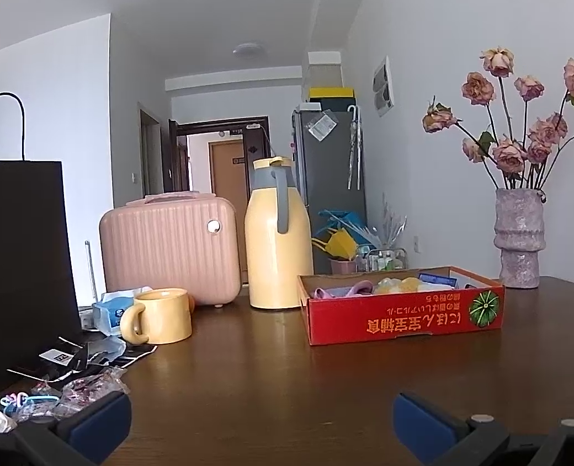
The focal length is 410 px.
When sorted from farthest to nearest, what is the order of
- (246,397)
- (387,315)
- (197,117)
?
(197,117), (387,315), (246,397)

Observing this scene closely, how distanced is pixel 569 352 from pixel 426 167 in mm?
1744

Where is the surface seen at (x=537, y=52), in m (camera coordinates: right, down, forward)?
(0.753, -0.572, 0.995)

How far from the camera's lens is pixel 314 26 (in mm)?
3420

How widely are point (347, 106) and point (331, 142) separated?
38.4cm

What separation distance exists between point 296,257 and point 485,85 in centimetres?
56.3

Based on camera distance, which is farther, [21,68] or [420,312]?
[21,68]

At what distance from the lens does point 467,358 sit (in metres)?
0.497

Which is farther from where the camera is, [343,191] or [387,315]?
[343,191]

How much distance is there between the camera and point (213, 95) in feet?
16.551

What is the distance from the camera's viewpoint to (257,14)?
131.98 inches

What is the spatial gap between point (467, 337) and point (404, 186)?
1995 millimetres

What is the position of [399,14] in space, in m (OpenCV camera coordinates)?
(0.670, -1.314, 2.139)

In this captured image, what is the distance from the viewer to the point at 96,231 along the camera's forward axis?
2.955 m

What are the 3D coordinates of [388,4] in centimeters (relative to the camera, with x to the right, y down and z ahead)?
(65.5, -148.5, 231.1)

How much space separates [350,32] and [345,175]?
1.348m

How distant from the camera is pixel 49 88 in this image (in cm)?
286.9

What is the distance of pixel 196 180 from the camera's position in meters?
5.427

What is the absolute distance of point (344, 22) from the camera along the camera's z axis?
10.952 ft

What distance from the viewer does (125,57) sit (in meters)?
3.274

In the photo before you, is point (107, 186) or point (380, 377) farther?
point (107, 186)

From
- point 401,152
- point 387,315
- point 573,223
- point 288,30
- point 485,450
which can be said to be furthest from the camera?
point 288,30

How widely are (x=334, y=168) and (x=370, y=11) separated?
4.524 ft
